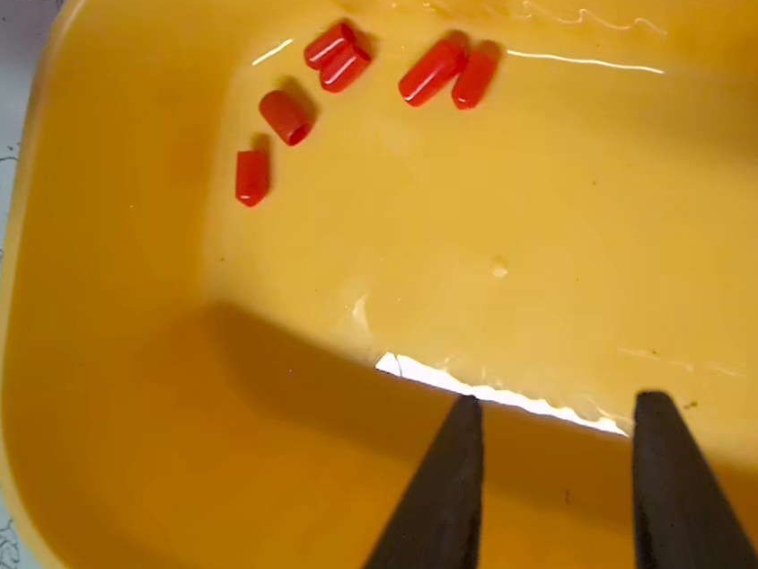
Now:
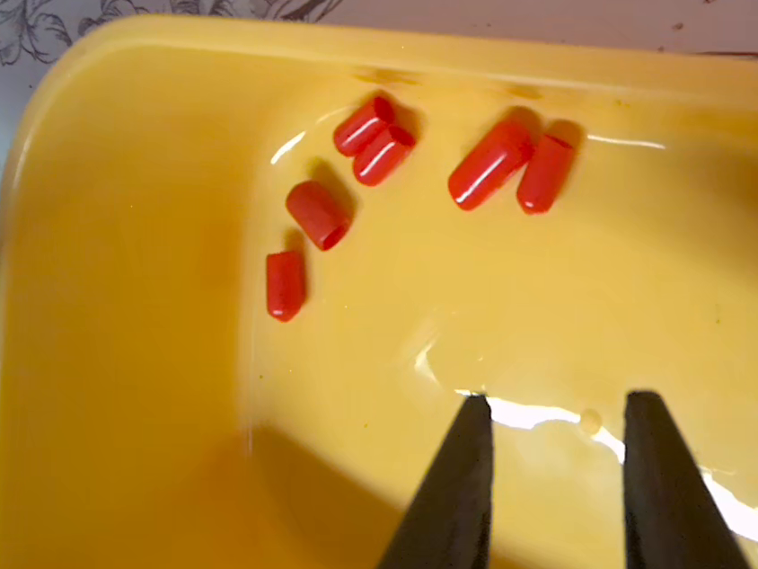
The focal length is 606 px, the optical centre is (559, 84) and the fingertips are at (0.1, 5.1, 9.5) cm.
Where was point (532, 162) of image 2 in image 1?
[464, 70]
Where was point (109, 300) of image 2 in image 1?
[111, 167]
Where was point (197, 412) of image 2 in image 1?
[166, 286]
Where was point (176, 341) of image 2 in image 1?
[156, 216]
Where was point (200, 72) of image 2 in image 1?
out of view
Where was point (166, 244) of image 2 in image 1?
[158, 130]
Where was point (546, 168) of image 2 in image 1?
[474, 75]
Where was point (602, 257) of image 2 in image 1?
[514, 141]
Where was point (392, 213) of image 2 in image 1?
[348, 115]
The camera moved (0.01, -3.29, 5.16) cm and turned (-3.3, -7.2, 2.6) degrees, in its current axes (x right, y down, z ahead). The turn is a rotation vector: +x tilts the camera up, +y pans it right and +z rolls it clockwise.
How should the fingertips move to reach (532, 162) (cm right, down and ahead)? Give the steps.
In image 1: (464, 70)
Lens distortion: small
Corrected for the turn = (464, 70) rotated by (3.3, 7.2, -2.6) degrees = (539, 38)
Disparity in y = 38 - 162 = -124 px
Pixels from centre = 38 - 84 = -46 px
Depth = (focal length * move down - pixels from centre * move ahead) / disparity = (606 * (-3.29) - (-46) * 5.16) / (-124) = (-1993.74 - (-237.36)) / (-124) = -1756.38 / (-124) = 14.2 cm
Right of the camera = (x - centre x) * depth / focal length = (532 - 559) * 14.2 / 606 = -0.6 cm
Down from the camera = (y - centre y) * depth / focal length = (162 - 84) * 14.2 / 606 = 1.8 cm
From the fingertips = (right, down, depth) - fingertips = (-0.6, 1.8, 14.2) - (0.1, 5.1, 9.5) = (-0.7, -3.3, 4.7) cm
Is that point where the fingertips would close? no
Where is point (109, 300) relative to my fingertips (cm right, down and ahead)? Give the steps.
In image 1: (111, 167)
Lens distortion: small
Corrected for the turn = (111, 167) rotated by (3.3, 7.2, -2.6) degrees = (225, 143)
Disparity in y = 143 - 300 = -157 px
Pixels from centre = 143 - 84 = 59 px
Depth = (focal length * move down - pixels from centre * move ahead) / disparity = (606 * (-3.29) - 59 * 5.16) / (-157) = (-1993.74 - 304.44) / (-157) = -2298.18 / (-157) = 14.6 cm
Right of the camera: about -10.9 cm
Down from the camera: about 4.9 cm
From the fingertips = (right, down, depth) - fingertips = (-10.9, 4.9, 14.6) - (0.1, 5.1, 9.5) = (-11.0, -0.2, 5.1) cm
Is that point where the fingertips would close? no
